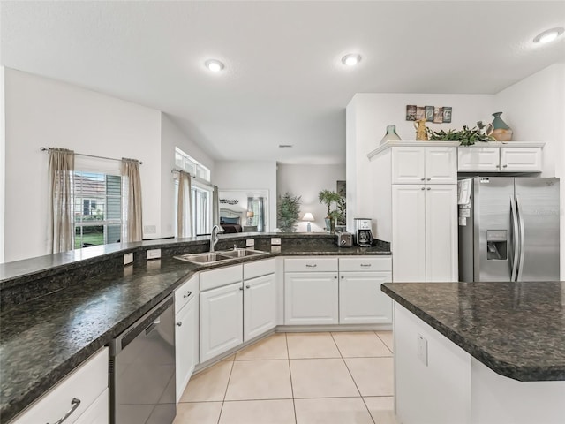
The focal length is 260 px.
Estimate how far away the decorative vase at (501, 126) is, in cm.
286.9
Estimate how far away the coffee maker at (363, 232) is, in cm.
304.9
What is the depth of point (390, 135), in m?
2.90
